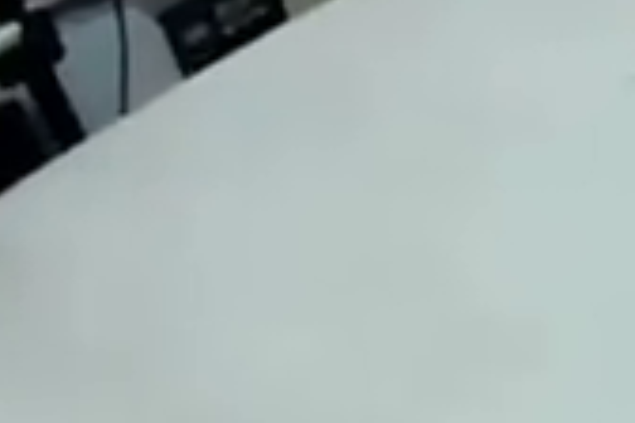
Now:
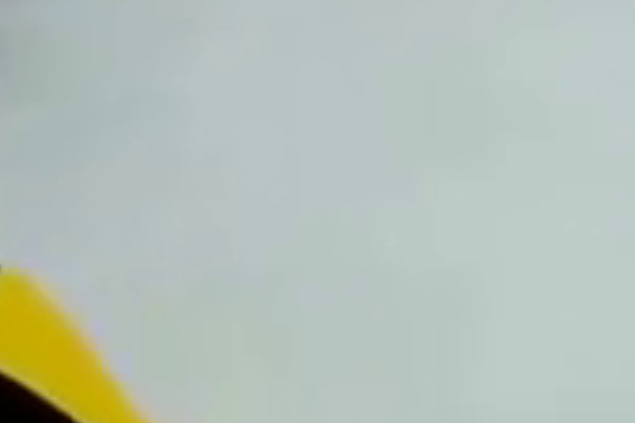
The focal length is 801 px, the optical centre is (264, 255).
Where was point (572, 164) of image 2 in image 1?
[550, 345]
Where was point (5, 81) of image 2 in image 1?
[17, 298]
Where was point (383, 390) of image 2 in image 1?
out of view
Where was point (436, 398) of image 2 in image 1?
out of view
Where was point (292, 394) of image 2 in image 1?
out of view
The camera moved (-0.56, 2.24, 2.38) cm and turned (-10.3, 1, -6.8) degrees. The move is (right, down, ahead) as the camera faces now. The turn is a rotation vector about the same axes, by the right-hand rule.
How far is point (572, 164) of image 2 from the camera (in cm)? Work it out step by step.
In image 1: (550, 345)
Lens distortion: too large to triangulate
Estimated depth ≈ 22.5 cm
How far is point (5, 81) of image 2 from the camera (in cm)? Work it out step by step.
In image 1: (17, 298)
Lens distortion: too large to triangulate
Estimated depth ≈ 40.0 cm
